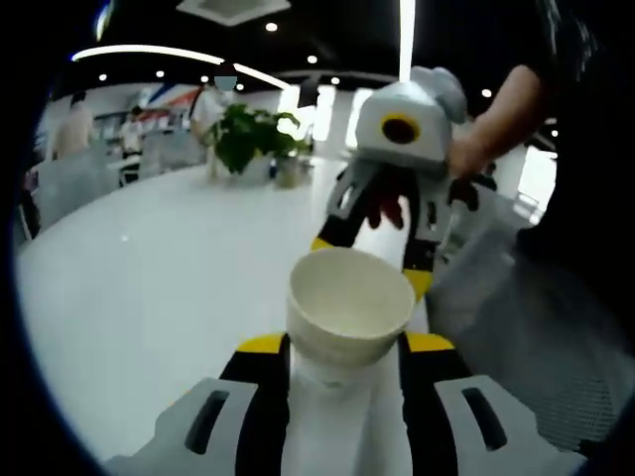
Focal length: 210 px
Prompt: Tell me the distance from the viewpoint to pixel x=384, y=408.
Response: 0.142 meters, roughly.

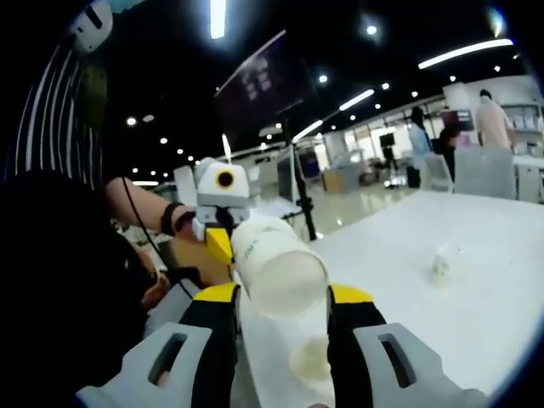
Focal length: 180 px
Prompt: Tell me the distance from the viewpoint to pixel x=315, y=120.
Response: 4.842 meters, roughly.

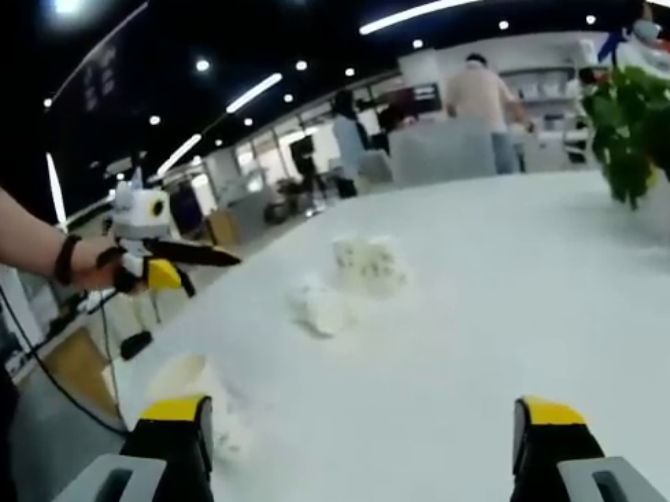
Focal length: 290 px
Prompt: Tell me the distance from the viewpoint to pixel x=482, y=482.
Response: 0.131 meters, roughly.

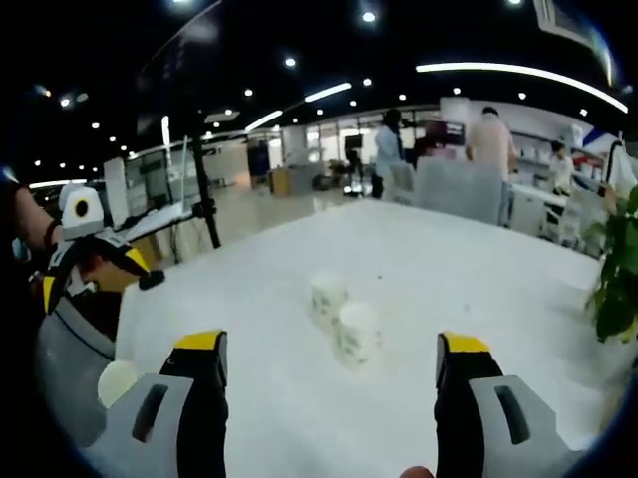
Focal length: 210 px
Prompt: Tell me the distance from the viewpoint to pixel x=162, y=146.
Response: 3.836 meters, roughly.

